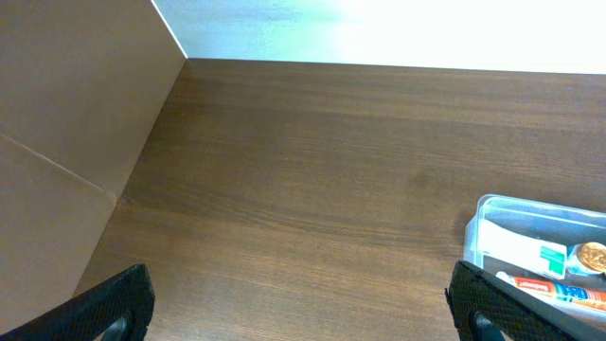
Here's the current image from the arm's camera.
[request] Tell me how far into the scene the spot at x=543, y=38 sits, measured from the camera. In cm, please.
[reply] 58.2cm
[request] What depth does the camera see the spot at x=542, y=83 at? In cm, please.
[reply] 63.4cm
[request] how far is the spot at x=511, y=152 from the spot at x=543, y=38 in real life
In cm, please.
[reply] 22.7cm
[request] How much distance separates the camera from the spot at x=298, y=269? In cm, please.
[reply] 53.7cm
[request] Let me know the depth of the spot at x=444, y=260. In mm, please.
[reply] 508mm
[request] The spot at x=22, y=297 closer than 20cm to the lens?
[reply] no
